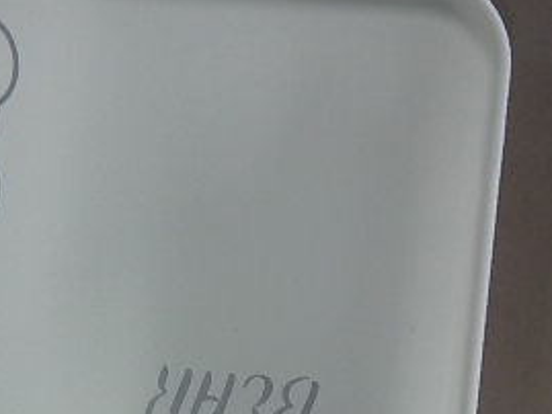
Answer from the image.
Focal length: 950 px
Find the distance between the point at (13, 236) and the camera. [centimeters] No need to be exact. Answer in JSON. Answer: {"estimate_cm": 37}
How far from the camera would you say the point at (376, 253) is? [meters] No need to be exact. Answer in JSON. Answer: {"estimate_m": 0.35}
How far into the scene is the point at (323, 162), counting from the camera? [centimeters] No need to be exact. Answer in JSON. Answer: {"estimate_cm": 35}
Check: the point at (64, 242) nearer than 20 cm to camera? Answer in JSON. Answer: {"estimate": false}
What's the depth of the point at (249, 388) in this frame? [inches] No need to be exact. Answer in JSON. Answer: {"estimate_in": 14}
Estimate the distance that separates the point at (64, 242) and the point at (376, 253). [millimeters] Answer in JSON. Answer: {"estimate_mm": 119}
